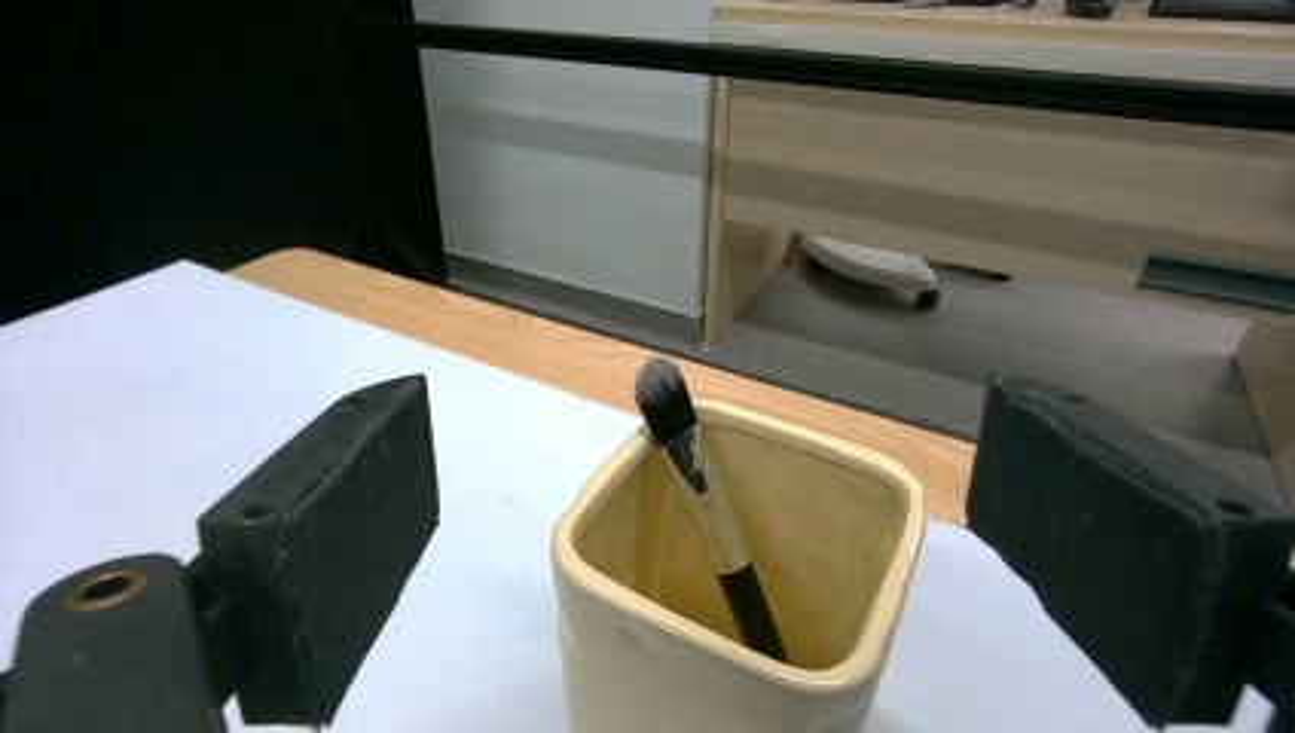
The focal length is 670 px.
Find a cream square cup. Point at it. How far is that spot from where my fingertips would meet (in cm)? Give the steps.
Where the fingertips would meet: pixel (698, 404), depth ≈ 11.2 cm
Cream square cup: pixel (664, 673), depth ≈ 14.7 cm
Forward = object depth - fingertip depth = 14.7 - 11.2 = 3.5 cm
Right of the fingertips ≈ -0.5 cm
Down from the fingertips ≈ 6.2 cm
Total distance = √(forward² + right² + down²) = √(3.5² + (-0.5)² + 6.2²) = 7.1 cm
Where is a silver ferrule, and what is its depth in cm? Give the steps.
Location: (704, 493)
Edges: (679, 437), (736, 569)
Apparent size = √((736 - 679)² + (569 - 437)²) = 144 px
Actual size ≈ 4.4 cm
Distance = focal length × actual size / apparent size = 670 × 4.4 / 144 = 20.5 cm
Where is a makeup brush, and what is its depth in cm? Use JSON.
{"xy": [664, 398], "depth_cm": 19.2}
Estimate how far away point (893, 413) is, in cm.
139.2
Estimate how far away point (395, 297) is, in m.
0.55
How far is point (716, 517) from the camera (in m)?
0.20
